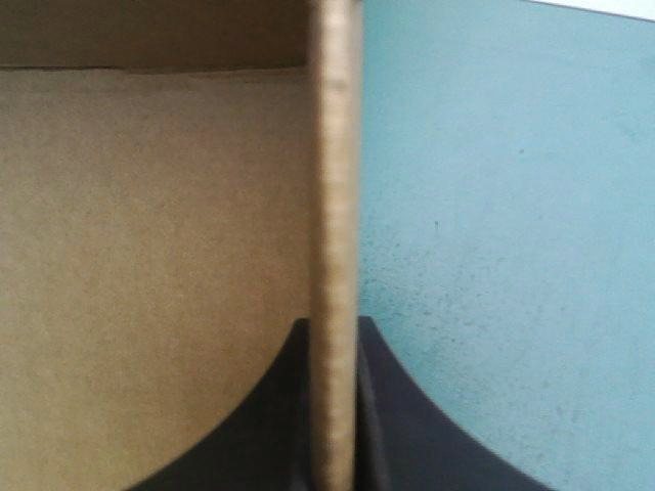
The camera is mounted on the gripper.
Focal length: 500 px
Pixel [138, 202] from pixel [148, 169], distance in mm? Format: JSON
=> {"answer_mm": 11}
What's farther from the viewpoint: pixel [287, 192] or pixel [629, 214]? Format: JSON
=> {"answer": "pixel [629, 214]"}
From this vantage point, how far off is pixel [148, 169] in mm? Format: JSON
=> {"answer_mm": 164}
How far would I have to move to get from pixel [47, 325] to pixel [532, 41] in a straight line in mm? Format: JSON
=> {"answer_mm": 410}
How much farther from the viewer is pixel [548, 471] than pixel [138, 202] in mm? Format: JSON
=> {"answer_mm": 165}
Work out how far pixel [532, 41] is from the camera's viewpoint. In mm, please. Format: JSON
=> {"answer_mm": 425}
